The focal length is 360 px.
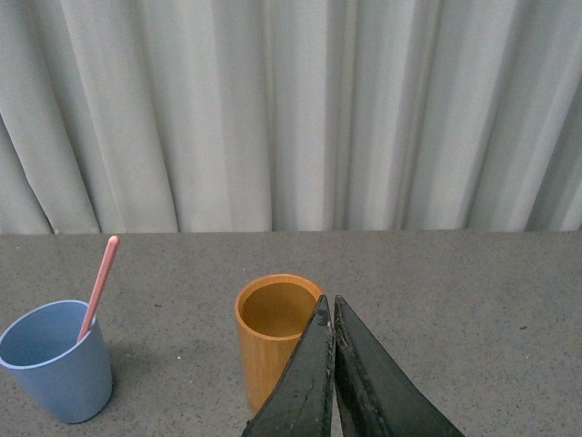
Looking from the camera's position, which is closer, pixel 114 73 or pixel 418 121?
pixel 114 73

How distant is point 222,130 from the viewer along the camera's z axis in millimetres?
553

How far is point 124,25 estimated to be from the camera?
0.485 meters

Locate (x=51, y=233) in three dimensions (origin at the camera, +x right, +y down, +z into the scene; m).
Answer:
(-0.437, 0.019, 0.653)

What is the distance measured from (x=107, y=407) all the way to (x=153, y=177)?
0.353m

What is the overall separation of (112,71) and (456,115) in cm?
52.7

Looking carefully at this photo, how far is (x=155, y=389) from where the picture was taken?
38.5cm

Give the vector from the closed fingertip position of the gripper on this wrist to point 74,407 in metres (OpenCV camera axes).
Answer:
(-0.211, 0.150, 0.235)

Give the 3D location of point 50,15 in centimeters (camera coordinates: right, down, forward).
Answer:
(-33.6, -28.9, 50.0)

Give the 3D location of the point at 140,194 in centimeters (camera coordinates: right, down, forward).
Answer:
(-25.6, -4.9, 61.2)

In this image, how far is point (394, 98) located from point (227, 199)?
314mm

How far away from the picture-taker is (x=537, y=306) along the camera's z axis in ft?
1.605

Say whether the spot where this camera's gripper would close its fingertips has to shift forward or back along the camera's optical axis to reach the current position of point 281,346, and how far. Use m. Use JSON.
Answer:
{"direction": "forward", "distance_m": 0.184}

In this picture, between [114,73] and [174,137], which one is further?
[174,137]

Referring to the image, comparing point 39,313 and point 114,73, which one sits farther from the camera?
point 114,73

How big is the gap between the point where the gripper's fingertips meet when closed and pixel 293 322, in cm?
27.2

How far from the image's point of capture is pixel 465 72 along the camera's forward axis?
55.4 centimetres

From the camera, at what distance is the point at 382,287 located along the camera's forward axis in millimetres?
524

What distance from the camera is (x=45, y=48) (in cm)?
52.5

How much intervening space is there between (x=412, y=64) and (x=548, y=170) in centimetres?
32.6

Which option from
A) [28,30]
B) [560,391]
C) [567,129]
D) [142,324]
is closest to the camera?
[560,391]

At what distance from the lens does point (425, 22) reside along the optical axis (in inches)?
20.50

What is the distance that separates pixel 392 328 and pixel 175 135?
0.444 meters

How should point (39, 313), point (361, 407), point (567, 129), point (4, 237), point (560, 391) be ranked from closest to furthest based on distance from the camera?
point (361, 407), point (39, 313), point (560, 391), point (567, 129), point (4, 237)

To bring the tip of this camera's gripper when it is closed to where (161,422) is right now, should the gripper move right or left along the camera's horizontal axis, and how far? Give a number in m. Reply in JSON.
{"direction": "left", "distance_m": 0.136}

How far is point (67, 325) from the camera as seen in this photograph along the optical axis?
0.357m

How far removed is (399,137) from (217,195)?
31.7 centimetres
